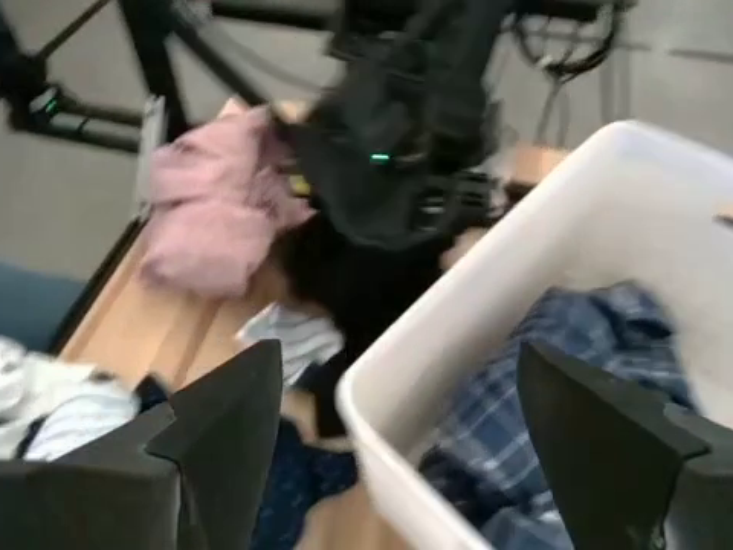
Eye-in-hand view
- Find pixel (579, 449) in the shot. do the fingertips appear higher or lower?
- higher
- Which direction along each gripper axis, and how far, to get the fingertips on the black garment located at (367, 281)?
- right: 0.4 centimeters / down: 10.8 centimeters / forward: 32.8 centimeters
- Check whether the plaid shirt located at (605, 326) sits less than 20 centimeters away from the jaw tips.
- no
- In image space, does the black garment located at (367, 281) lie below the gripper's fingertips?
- no
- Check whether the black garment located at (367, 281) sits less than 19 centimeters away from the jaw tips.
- no
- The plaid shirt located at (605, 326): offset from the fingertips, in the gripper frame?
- right: 21.7 centimeters / down: 14.0 centimeters / forward: 30.1 centimeters
